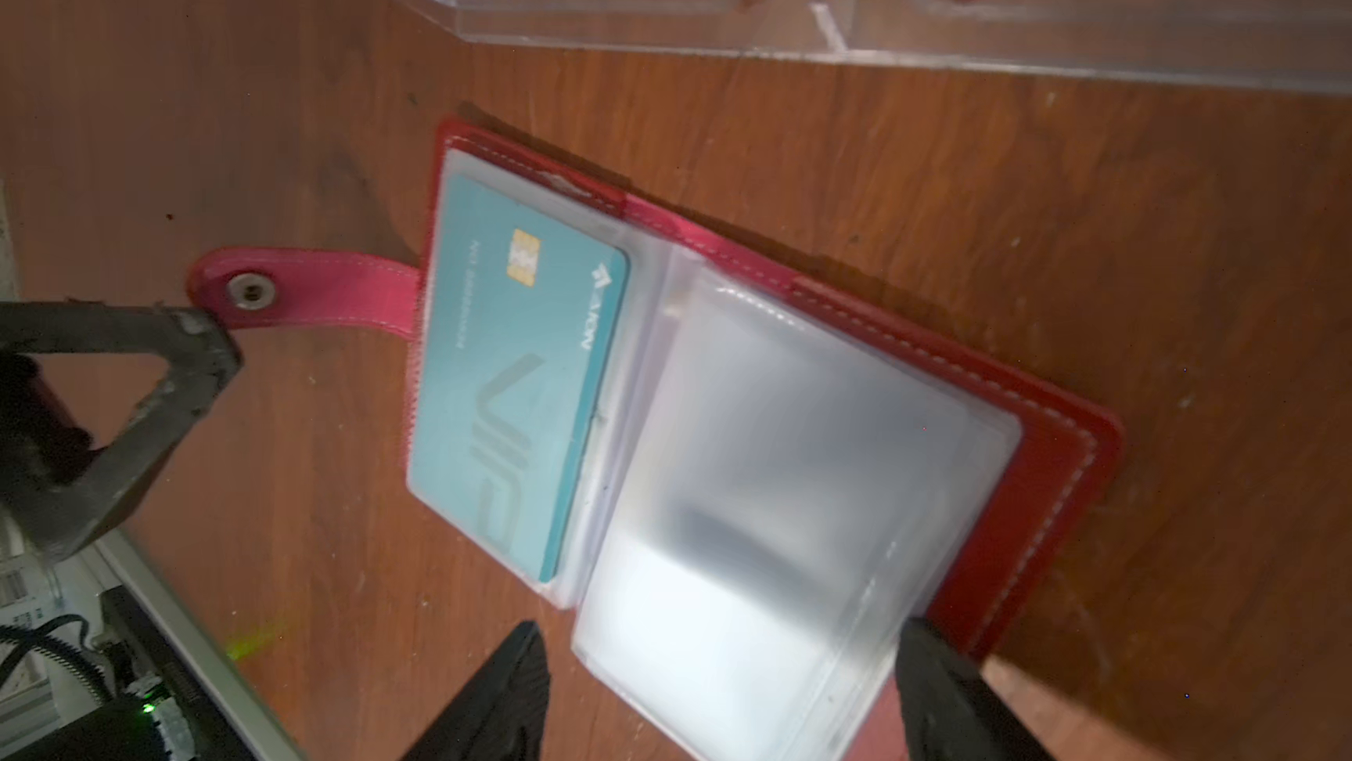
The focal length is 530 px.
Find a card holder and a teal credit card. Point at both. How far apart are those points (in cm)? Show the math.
Card holder: pixel (826, 479), depth ~ 9.6 cm
Teal credit card: pixel (529, 283), depth ~ 12.0 cm
Gap in the image plane ~ 7.2 cm
Depth gap = 12.0 - 9.6 = 2.4 cm
Total distance = sqrt(gap in the image plane**2 + depth gap**2) = sqrt(7.2**2 + 2.4**2) = 7.6 cm
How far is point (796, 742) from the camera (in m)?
0.11
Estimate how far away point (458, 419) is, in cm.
13.8
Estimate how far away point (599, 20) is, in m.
0.11
